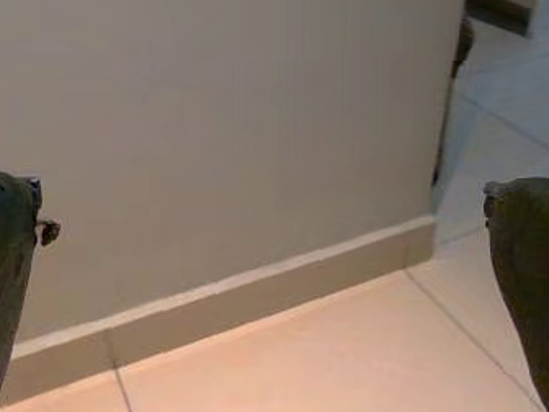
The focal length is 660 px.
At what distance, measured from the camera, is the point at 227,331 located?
3.739 feet

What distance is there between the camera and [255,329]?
114.0 centimetres

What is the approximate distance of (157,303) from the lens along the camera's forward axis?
1.062 metres

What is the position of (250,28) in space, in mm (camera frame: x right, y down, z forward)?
(-30, -233, 854)

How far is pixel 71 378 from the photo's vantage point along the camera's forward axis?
1.048 metres

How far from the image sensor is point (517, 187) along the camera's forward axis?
0.098 m

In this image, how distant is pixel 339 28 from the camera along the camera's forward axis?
91.5 cm

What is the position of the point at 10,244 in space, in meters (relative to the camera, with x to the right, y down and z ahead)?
(-0.035, 0.005, 0.086)

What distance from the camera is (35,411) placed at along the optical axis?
1009mm

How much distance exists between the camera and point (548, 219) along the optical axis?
88mm

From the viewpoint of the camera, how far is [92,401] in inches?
40.30
